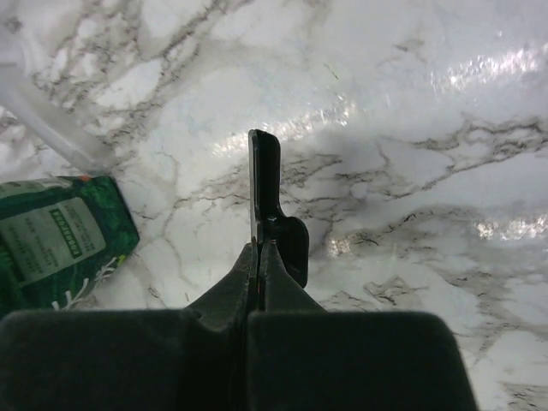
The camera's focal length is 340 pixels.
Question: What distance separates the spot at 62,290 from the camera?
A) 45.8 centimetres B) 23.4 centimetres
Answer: B

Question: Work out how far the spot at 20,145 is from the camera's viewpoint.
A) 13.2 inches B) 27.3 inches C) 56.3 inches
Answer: A

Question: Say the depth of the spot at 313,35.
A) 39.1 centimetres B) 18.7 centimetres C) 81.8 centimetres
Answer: B

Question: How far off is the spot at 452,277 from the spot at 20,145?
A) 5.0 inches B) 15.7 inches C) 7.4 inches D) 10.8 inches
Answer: B

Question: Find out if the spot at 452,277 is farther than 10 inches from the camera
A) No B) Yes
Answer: A

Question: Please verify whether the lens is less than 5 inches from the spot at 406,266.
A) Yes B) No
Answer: B

